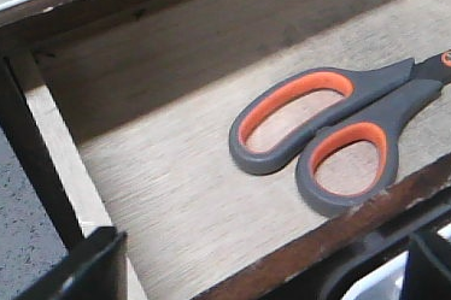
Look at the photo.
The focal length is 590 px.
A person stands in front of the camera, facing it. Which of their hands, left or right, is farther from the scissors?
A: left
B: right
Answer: B
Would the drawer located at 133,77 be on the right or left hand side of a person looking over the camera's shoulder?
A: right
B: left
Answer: B
